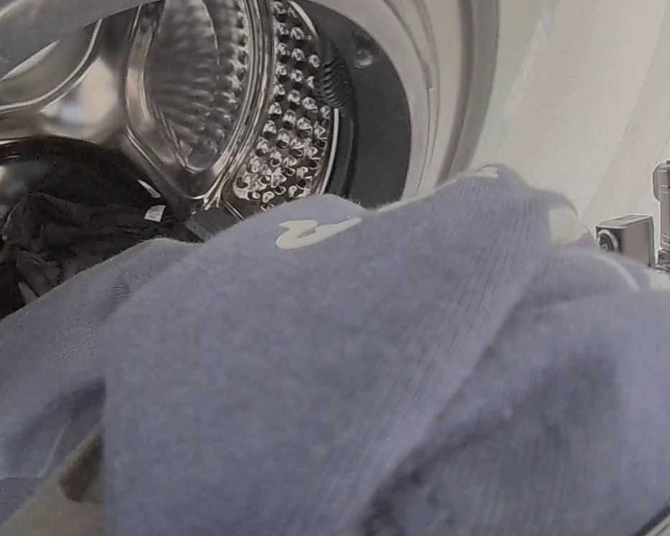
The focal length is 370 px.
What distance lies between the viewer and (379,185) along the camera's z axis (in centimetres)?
26.1

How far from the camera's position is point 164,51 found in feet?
1.052

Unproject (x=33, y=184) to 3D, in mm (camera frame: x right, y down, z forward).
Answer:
(-326, -77, 310)

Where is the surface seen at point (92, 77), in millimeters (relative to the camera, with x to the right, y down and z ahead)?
(-229, -181, 274)

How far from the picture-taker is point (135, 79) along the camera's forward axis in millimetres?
309

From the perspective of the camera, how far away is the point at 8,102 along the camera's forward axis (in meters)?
0.228

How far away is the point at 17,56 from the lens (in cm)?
5.1

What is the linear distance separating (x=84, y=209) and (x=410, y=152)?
340mm

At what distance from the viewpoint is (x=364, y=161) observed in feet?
0.841

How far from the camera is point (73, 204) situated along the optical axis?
33.5cm

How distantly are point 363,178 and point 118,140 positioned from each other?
28.0 cm

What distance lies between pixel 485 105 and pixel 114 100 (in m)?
0.347

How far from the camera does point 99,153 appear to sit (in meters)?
0.339

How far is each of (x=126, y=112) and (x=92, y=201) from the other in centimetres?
11.9

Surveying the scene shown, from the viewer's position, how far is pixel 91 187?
35.8 cm

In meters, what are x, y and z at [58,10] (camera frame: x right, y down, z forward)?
(-0.056, -0.053, 0.050)

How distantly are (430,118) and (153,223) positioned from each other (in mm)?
345

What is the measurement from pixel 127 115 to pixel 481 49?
1.126 ft
